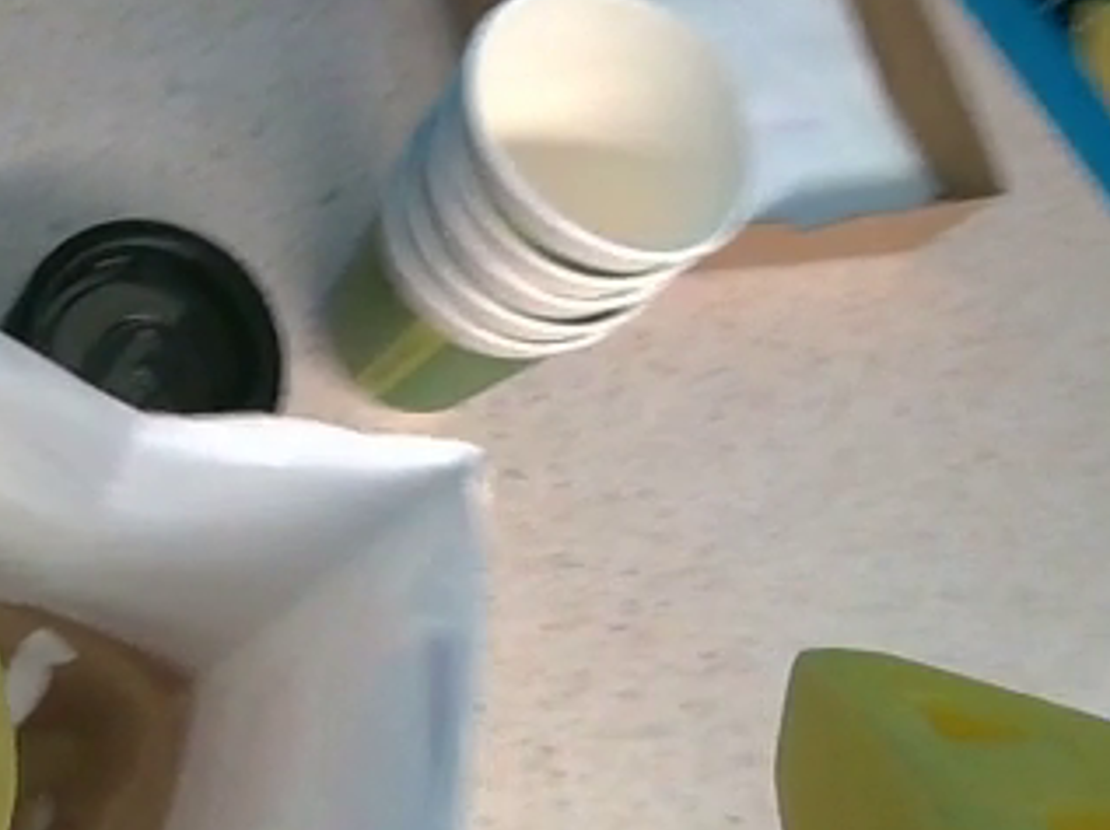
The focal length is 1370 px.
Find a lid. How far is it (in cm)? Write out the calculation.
Location: (141, 323)
Edge pixels: (46, 256), (281, 383)
Apparent size = √((281 − 46)² + (383 − 256)²) = 267 px
Physical size ≈ 8.5 cm
Distance from the camera = focal length × physical size / apparent size = 1370 × 8.5 / 267 = 43.6 cm
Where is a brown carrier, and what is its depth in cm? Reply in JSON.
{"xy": [117, 772], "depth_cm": 39.2}
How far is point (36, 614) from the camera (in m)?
0.387
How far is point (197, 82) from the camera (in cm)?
54.7
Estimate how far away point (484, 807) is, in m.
0.458
